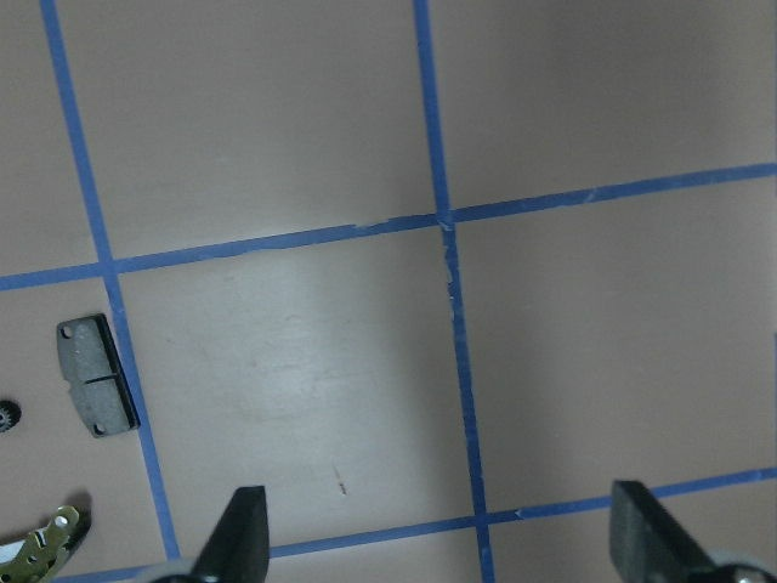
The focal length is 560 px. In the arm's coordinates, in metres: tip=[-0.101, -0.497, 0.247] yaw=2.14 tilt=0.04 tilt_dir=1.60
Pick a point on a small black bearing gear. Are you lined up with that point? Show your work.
Small black bearing gear: pixel (9, 409)
Going straight down, the gripper lands at: (398, 325)
Offset right in the image ~ -0.284 m
Offset up in the image ~ -0.053 m
Image right, in the arm's axes = (cos(yaw), sin(yaw)) = (cos(2.14), sin(2.14)) = (-0.539, 0.842)
Image up, in the arm's axes = (-sin(yaw), cos(yaw)) = (-0.842, -0.539)
Move = offset right * image right + offset up * image up = -0.284 * (-0.539, 0.842) + (-0.053) * (-0.842, -0.539) = (0.198, -0.211) m
New position = tip + move = (-0.101, -0.497) + (0.198, -0.211) = (0.097, -0.708) m
Distance to move = sqrt(0.198**2 + (-0.211)**2) = 0.289 m
Lined up (within 0.02 m)? 0.289 >= 0.02, so no
